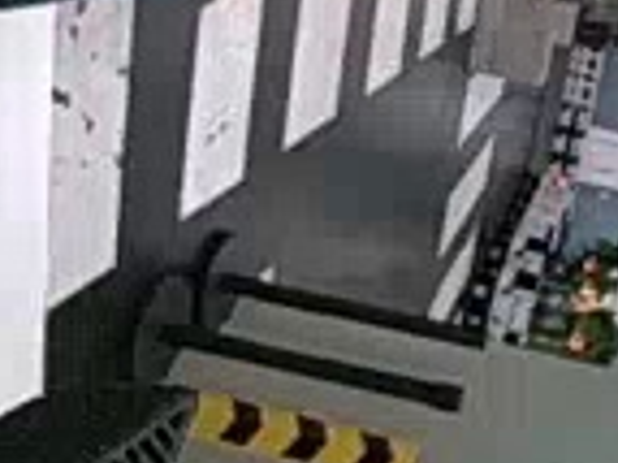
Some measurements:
- the spot at pixel [226, 227] camera range (m): 3.16
- closest to lens, the spot at pixel [473, 15] or the spot at pixel [317, 123]: spot at pixel [317, 123]
- the spot at pixel [187, 365] range from camera (m): 2.98
